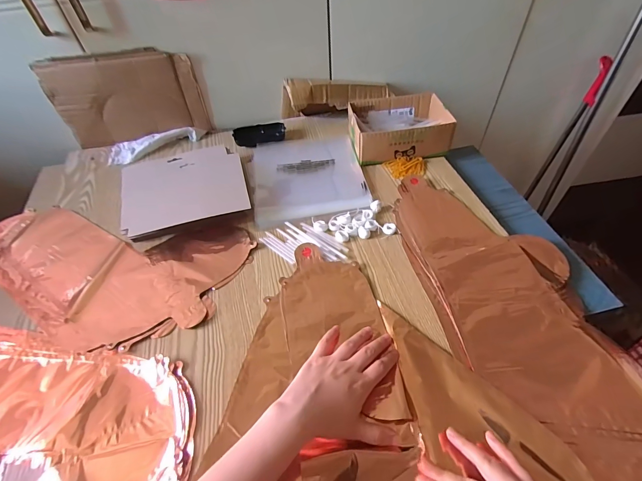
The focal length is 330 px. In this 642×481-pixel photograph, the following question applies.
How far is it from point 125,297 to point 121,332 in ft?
0.190

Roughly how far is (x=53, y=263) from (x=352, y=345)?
20.16 inches

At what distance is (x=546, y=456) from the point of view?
33.4cm

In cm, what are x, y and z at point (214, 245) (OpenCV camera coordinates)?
(-17.5, 0.9, 54.9)

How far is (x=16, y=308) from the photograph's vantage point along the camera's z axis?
1.613 feet

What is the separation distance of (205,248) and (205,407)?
246mm

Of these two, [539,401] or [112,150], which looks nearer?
[539,401]

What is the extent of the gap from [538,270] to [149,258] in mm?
598

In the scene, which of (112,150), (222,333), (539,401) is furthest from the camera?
(112,150)

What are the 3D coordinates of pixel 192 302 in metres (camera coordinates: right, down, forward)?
(-0.183, 0.088, 0.475)

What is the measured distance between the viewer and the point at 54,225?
61.2 centimetres

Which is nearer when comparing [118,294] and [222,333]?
[222,333]

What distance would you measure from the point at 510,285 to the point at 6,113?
1450 millimetres

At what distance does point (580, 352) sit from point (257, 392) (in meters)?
0.392

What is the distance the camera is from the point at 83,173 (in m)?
0.706

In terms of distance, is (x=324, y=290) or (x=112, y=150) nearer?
(x=324, y=290)

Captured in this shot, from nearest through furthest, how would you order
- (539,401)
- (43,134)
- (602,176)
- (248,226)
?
1. (539,401)
2. (248,226)
3. (43,134)
4. (602,176)

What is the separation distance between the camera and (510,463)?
0.311 meters

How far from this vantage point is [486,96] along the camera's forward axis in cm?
89.1

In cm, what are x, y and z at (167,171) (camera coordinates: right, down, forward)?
(-28.9, -13.0, 62.6)

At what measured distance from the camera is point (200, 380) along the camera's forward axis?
408 mm

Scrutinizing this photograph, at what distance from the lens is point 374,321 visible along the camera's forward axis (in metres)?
0.443

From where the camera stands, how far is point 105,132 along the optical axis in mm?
751
